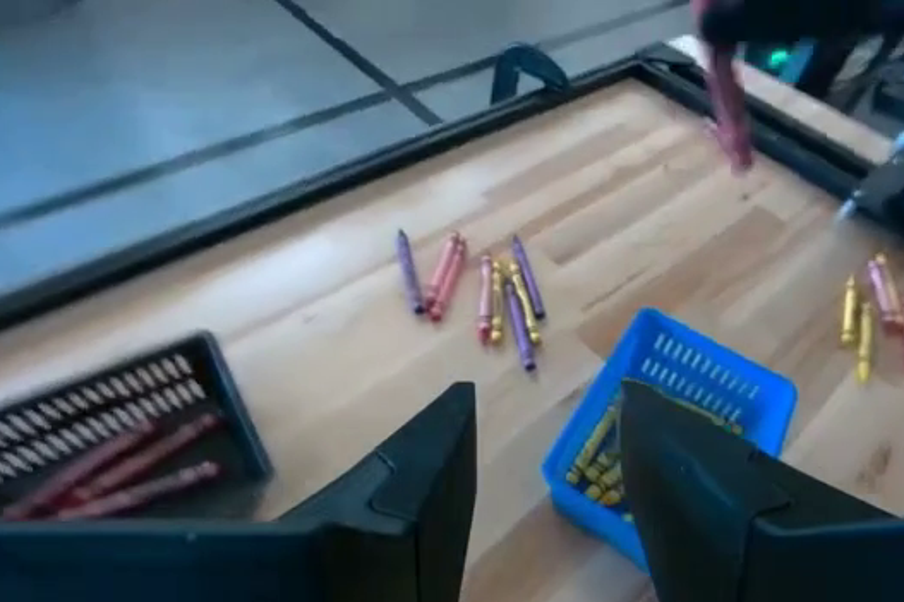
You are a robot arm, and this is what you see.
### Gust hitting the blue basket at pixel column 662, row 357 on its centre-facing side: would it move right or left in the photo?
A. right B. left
A

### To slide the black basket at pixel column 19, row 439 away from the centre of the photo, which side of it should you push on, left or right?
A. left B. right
B

